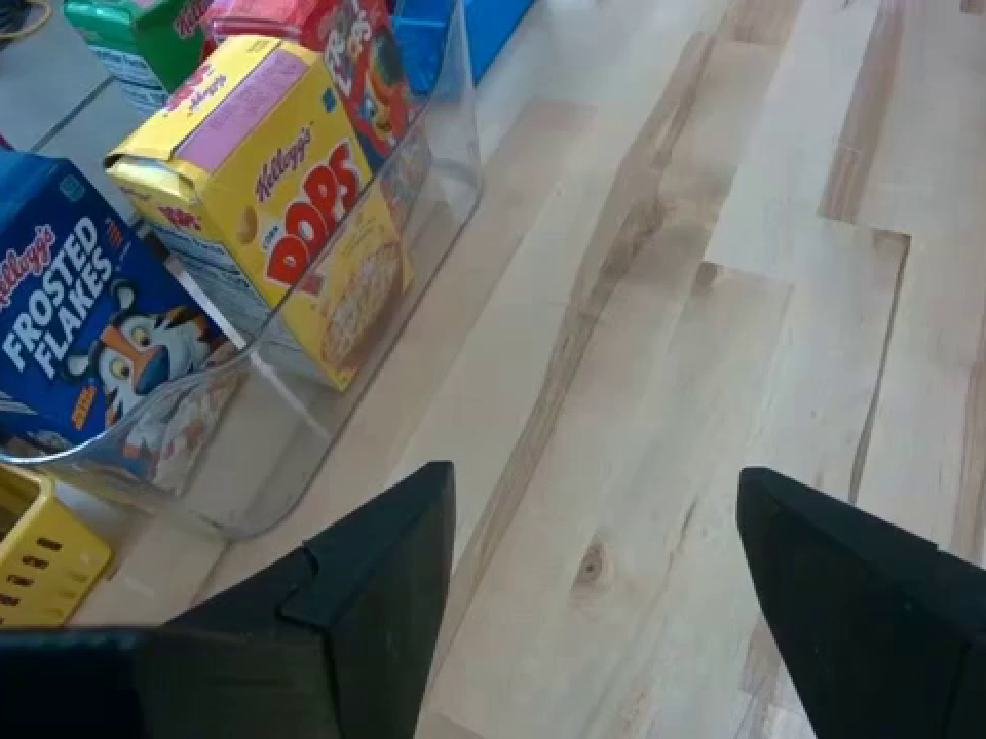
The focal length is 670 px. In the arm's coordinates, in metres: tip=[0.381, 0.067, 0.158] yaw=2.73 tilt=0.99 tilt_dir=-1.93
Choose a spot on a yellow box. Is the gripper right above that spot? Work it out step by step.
Yellow box: pixel (241, 173)
Spot straight below the gripper: (608, 686)
Error right in the image ≈ -0.107 m
Error up in the image ≈ 0.127 m
Image right, in the arm's axes = (cos(yaw), sin(yaw)) = (cos(2.73), sin(2.73)) = (-0.916, 0.400)
Image up, in the arm's axes = (-sin(yaw), cos(yaw)) = (-0.400, -0.916)
Move = error right * image right + error up * image up = -0.107 * (-0.916, 0.400) + 0.127 * (-0.400, -0.916) = (0.047, -0.159) m
Goal = tip + move = (0.381, 0.067) + (0.047, -0.159) = (0.428, -0.092) m
Length of the move = sqrt(0.047^2 + (-0.159)^2) = 0.166 m
Lined up (within 0.02 m)? 0.166 >= 0.02, so no
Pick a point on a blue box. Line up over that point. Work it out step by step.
Blue box: pixel (35, 317)
Spot straight below the gripper: (608, 686)
Error right in the image ≈ -0.175 m
Error up in the image ≈ 0.092 m
Image right, in the arm's axes = (cos(yaw), sin(yaw)) = (cos(2.73), sin(2.73)) = (-0.916, 0.400)
Image up, in the arm's axes = (-sin(yaw), cos(yaw)) = (-0.400, -0.916)
Move = error right * image right + error up * image up = -0.175 * (-0.916, 0.400) + 0.092 * (-0.400, -0.916) = (0.123, -0.154) m
Goal = tip + move = (0.381, 0.067) + (0.123, -0.154) = (0.504, -0.087) m
Length of the move = sqrt(0.123^2 + (-0.154)^2) = 0.197 m
Lined up already (within 0.02 m)? 0.197 >= 0.02, so no
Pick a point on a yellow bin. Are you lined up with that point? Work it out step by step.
Yellow bin: pixel (31, 581)
Spot straight below the gripper: (608, 686)
Error right in the image ≈ -0.204 m
Error up in the image ≈ 0.032 m
Image right, in the arm's axes = (cos(yaw), sin(yaw)) = (cos(2.73), sin(2.73)) = (-0.916, 0.400)
Image up, in the arm's axes = (-sin(yaw), cos(yaw)) = (-0.400, -0.916)
Move = error right * image right + error up * image up = -0.204 * (-0.916, 0.400) + 0.032 * (-0.400, -0.916) = (0.174, -0.111) m
Goal = tip + move = (0.381, 0.067) + (0.174, -0.111) = (0.555, -0.044) m
Length of the move = sqrt(0.174^2 + (-0.111)^2) = 0.206 m
Lined up (within 0.02 m)? 0.206 >= 0.02, so no
